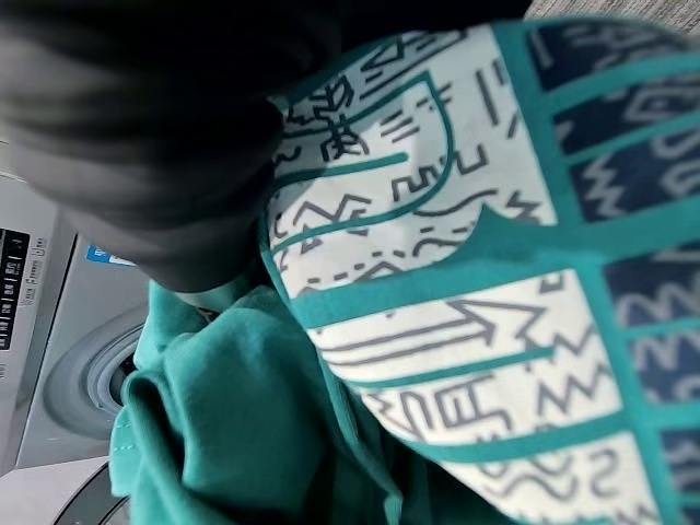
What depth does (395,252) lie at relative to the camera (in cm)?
6.2

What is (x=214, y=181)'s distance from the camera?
6.5 centimetres

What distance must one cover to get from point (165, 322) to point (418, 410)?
7.2 cm

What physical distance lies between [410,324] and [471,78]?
0.045 meters

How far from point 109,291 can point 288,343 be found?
1.123 feet

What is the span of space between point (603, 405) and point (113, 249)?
9.3 centimetres

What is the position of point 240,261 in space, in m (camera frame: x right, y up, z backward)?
(-0.022, 0.004, -0.083)

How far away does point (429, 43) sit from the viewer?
72 millimetres

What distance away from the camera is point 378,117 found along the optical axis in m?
0.067

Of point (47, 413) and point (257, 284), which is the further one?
point (47, 413)

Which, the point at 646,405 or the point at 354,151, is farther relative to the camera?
the point at 354,151

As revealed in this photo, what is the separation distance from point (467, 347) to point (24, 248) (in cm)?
36.5

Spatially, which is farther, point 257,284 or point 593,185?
point 257,284

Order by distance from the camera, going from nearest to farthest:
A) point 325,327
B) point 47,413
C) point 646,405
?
point 646,405 → point 325,327 → point 47,413

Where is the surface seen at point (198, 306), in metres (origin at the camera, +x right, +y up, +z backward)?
(-0.037, -0.007, -0.095)

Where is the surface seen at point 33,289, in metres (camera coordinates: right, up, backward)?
(-0.273, -0.008, -0.313)

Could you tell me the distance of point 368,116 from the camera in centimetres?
6.8

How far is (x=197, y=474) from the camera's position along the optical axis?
0.227 feet

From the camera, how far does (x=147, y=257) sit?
7.6 centimetres

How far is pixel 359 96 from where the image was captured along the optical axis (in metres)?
0.069

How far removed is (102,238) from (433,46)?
8.0cm

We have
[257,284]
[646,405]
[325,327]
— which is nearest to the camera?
[646,405]

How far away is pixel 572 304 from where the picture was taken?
5.1cm
